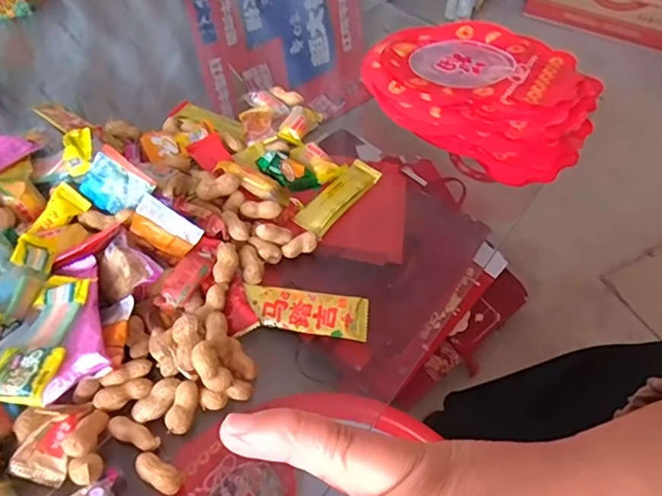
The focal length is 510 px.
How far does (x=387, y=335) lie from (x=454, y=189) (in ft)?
1.394

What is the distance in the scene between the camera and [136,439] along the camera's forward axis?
0.320m

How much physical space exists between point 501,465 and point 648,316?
3.325 ft

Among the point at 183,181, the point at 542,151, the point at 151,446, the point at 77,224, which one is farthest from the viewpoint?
the point at 542,151

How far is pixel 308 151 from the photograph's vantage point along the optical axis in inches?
19.65

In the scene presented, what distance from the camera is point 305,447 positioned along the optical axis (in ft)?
0.509

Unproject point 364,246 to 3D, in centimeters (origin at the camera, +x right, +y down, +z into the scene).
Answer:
(5.6, -0.2, 85.2)

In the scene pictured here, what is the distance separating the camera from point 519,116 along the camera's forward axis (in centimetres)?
48.1

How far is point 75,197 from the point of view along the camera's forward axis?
1.291 feet

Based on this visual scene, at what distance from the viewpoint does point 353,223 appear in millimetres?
848

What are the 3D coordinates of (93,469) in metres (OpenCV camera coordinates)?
(-0.134, 0.125, 0.287)

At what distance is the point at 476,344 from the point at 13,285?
751 mm

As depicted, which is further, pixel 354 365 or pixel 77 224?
pixel 354 365

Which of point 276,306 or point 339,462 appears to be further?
point 276,306

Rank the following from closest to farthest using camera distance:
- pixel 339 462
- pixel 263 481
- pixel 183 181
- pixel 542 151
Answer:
pixel 339 462
pixel 183 181
pixel 542 151
pixel 263 481

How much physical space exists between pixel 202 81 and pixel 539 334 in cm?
87.4

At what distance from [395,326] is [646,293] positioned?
0.561 metres

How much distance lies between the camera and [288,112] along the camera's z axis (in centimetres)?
54.3

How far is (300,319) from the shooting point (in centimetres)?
38.6

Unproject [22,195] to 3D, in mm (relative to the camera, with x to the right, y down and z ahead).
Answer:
(-234, -39, 387)

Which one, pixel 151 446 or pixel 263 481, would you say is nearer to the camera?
pixel 151 446

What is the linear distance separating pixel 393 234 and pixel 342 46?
28.26 inches

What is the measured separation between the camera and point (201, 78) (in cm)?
113.8
